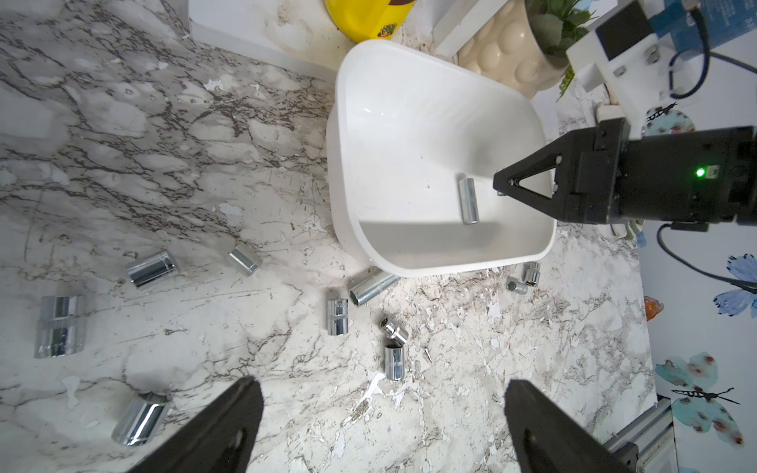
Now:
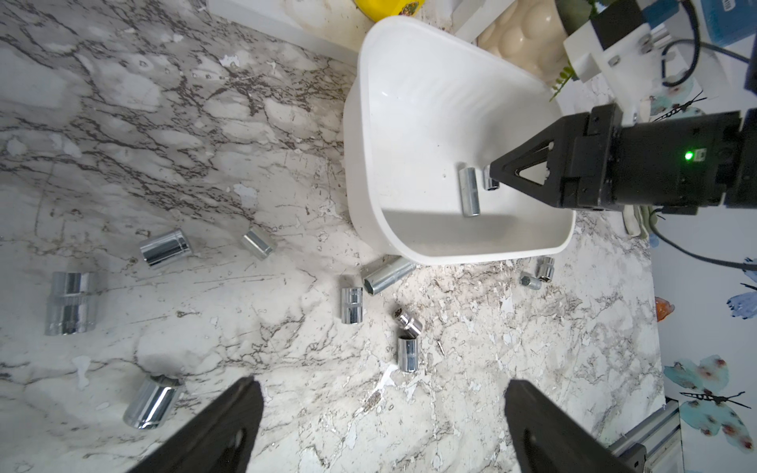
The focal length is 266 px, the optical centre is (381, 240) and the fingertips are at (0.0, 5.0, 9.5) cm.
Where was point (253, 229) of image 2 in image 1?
[238, 247]
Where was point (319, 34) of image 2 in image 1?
[301, 56]
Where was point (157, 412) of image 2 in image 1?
[145, 429]
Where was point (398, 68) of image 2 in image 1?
[378, 86]
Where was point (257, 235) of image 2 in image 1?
[242, 253]
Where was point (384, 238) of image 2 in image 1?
[363, 251]
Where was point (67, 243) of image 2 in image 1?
[56, 268]
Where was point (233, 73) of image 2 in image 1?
[218, 97]
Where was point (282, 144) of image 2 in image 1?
[266, 162]
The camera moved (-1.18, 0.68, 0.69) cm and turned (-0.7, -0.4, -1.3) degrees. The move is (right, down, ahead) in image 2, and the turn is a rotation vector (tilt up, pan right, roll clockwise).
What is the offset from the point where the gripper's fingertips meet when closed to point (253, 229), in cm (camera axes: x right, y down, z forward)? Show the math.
Match in image 1: (238, 247)
Lens distortion: small
Corrected for the turn = (238, 247) rotated by (0.7, 0.4, 1.3) degrees = (240, 241)
Disparity in x = 240 - 253 = -13 px
Pixels from centre = 240 - 381 = -141 px
Depth = (focal length * move right - pixels from centre * move ahead) / disparity = (266 * (-1.18) - (-141) * 0.69) / (-13) = (-313.88 - (-97.29)) / (-13) = -216.59 / (-13) = 16.7 cm
Right of the camera = (x - centre x) * depth / focal length = (253 - 381) * 16.7 / 266 = -8.0 cm
Down from the camera = (y - centre y) * depth / focal length = (229 - 240) * 16.7 / 266 = -0.7 cm
From the fingertips = (right, down, depth) - fingertips = (-8.0, -0.7, 16.7) - (0.0, 5.0, 9.5) = (-8.0, -5.7, 7.2) cm
Would the fingertips close on that exact spot? no
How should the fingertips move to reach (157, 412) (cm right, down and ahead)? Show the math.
Match in image 1: (145, 429)
Lens distortion: small
Corrected for the turn = (145, 429) rotated by (0.7, 0.4, 1.3) degrees = (146, 418)
Disparity in x = 146 - 157 = -11 px
Pixels from centre = 146 - 381 = -235 px
Depth = (focal length * move right - pixels from centre * move ahead) / disparity = (266 * (-1.18) - (-235) * 0.69) / (-11) = (-313.88 - (-162.15)) / (-11) = -151.73 / (-11) = 13.8 cm
Right of the camera ≈ -11.7 cm
Down from the camera ≈ 8.4 cm
From the fingertips = (right, down, depth) - fingertips = (-11.7, 8.4, 13.8) - (0.0, 5.0, 9.5) = (-11.7, 3.4, 4.3) cm
Would the fingertips close on that exact spot? no
